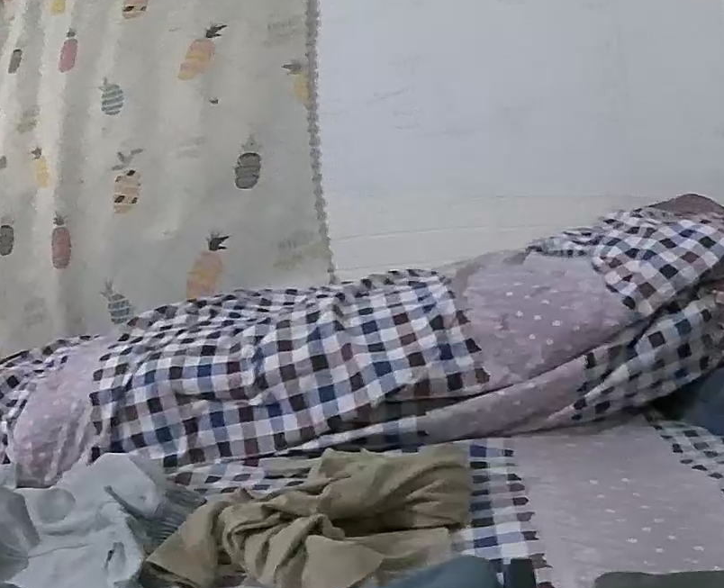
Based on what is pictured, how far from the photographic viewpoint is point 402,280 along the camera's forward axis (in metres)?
1.072

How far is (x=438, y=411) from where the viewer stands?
31.43 inches

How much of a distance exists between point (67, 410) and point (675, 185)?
1.435 metres

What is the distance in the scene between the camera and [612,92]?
126.4 centimetres

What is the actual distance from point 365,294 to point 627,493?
56.6 centimetres

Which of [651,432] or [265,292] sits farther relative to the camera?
[265,292]

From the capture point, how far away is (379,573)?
432 millimetres

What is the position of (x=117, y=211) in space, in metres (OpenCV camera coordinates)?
(-0.686, -0.262, 1.442)

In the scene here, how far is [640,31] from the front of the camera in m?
1.251

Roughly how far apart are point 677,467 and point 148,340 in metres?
0.912

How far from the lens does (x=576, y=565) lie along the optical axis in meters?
0.429

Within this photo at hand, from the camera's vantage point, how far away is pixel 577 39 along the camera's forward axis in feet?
4.183

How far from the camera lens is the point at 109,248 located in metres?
1.446

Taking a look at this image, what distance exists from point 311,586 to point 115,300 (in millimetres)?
1242

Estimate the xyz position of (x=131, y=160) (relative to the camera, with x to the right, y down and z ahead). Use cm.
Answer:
(-65.0, -39.8, 143.6)

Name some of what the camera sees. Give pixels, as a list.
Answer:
- tangled khaki garment [333, 520]

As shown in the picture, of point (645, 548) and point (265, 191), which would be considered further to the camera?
point (265, 191)

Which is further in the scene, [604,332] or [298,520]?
[604,332]
